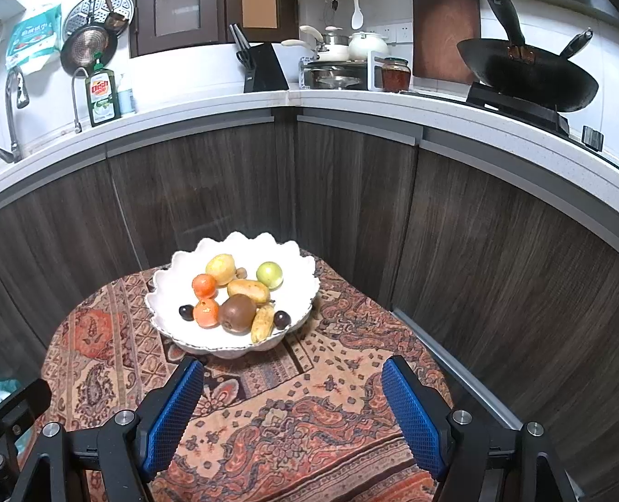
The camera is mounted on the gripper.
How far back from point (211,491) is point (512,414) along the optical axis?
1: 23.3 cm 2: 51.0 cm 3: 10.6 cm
3
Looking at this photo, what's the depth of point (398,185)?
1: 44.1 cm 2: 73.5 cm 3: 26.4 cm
1
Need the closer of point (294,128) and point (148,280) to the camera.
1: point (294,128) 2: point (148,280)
2
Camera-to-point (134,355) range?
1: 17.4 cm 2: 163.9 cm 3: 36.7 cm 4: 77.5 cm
3
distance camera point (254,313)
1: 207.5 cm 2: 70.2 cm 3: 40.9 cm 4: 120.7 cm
3
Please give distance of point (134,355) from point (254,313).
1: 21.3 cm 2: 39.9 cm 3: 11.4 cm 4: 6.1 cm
1
